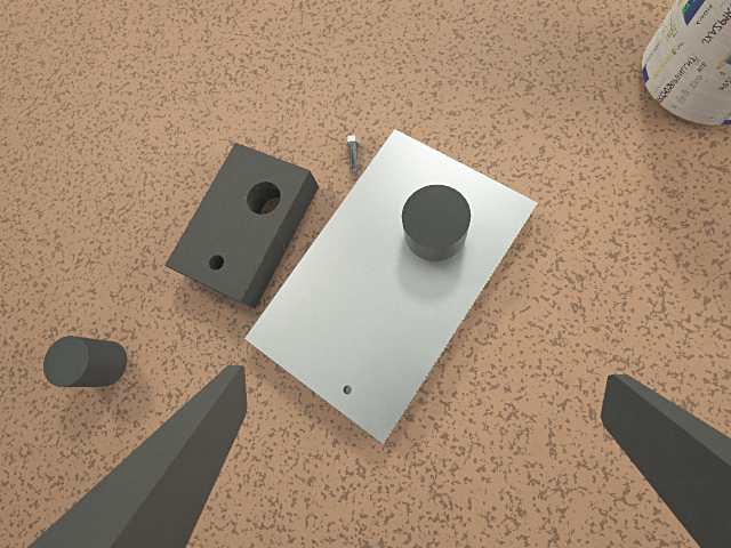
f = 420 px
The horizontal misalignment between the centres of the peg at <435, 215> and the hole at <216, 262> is 12.4 centimeters.
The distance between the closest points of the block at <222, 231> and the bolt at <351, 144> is 2.1 centimeters.
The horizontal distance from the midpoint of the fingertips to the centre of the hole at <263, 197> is 13.9 centimeters.
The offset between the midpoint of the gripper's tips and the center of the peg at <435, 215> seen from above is 8.3 centimeters.
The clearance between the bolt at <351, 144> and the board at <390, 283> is 0.8 centimeters.
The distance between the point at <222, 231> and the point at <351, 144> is 9.5 centimeters.
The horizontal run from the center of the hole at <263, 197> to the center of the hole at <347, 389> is 11.8 centimeters.
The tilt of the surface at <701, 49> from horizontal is 90 deg.
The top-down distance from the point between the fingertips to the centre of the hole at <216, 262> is 13.4 centimeters.
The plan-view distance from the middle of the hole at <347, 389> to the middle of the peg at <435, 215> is 9.6 centimeters.
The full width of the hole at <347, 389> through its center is 0.5 centimeters.
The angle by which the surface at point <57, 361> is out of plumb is 90 deg.
